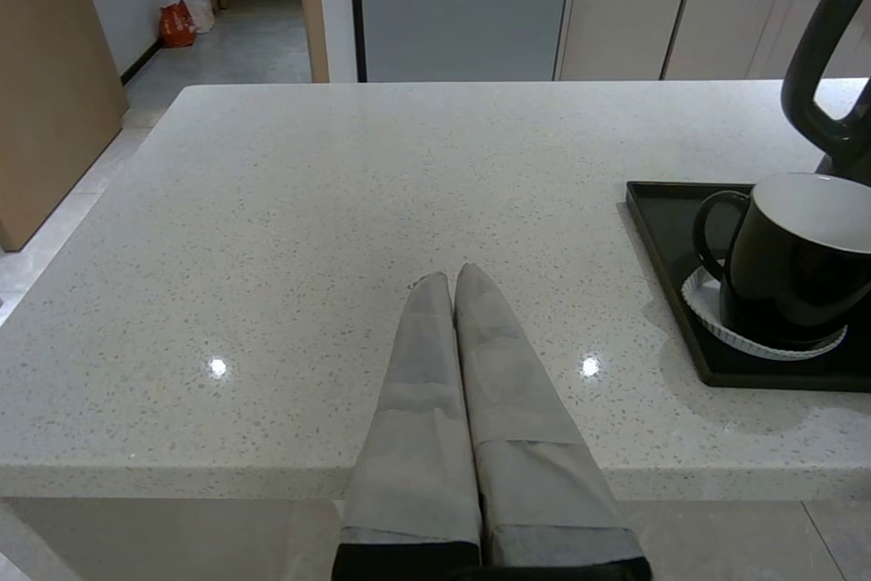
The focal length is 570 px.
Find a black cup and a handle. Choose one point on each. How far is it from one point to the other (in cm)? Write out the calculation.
Black cup: pixel (826, 231), depth ≈ 33.5 cm
Handle: pixel (701, 243), depth ≈ 39.7 cm
Gap in the image plane ≈ 4.2 cm
Depth gap = 39.7 - 33.5 = 6.2 cm
Straight-line distance = √(gap in the image plane² + depth gap²) = √(4.2² + 6.2²) = 7.5 cm
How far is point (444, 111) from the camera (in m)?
0.69
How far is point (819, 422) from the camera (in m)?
0.35
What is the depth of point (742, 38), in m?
1.72
